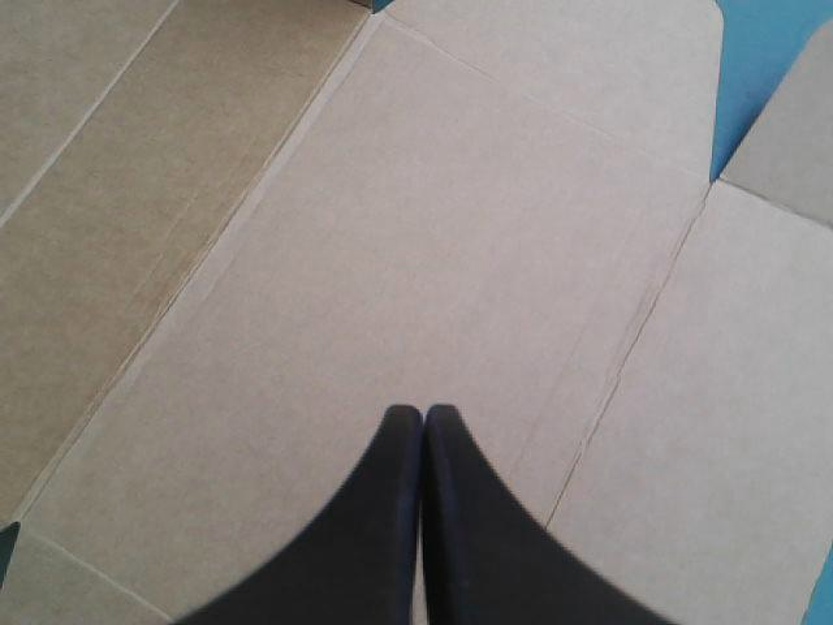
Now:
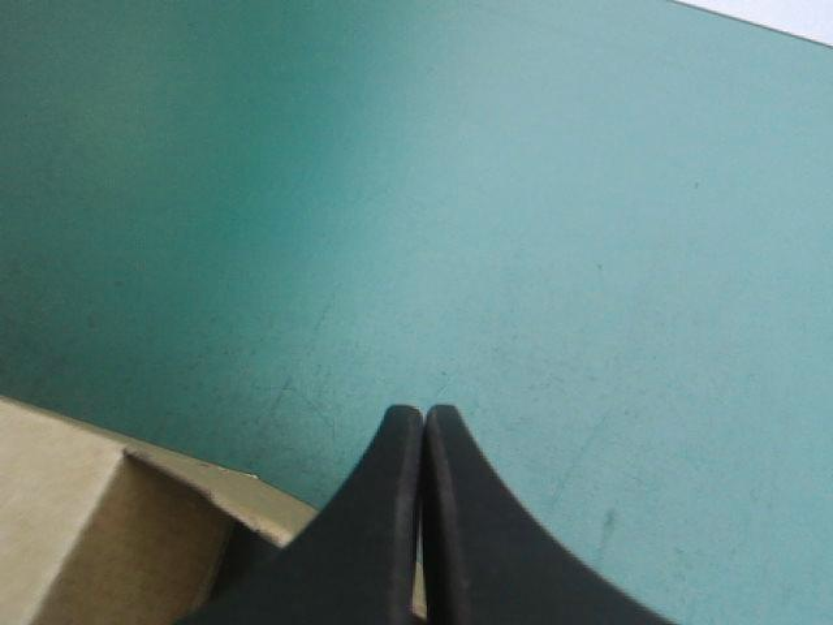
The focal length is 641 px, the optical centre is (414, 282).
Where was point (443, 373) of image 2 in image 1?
[561, 82]
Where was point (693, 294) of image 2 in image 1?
out of view
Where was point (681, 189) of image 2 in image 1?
out of view
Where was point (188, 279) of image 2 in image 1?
out of view
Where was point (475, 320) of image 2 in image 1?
[602, 30]
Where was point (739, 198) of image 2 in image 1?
out of view
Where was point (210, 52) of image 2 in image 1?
out of view
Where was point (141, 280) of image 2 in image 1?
out of view
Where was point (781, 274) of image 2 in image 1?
out of view
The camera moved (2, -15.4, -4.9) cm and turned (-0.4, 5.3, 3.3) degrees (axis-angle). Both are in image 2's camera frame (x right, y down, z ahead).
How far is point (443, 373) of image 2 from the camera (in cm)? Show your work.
Match in image 1: (561, 82)
Lens distortion: small
Corrected for the turn = (561, 82) rotated by (0.4, -5.3, -3.3) degrees = (488, 74)
Parallax in y = 74 - 373 = -299 px
Pixels from centre = 74 - 282 = -208 px
Depth = (focal length * move down - pixels from centre * move ahead) / parallax = (641 * (-15.4) - (-208) * (-4.9)) / (-299) = (-9871.4 - 1019.2) / (-299) = -10890.6 / (-299) = 36.4 cm
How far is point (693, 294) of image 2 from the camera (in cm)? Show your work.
Match in image 1: out of view, so can't triangulate
Estimated depth ≈ 38.7 cm
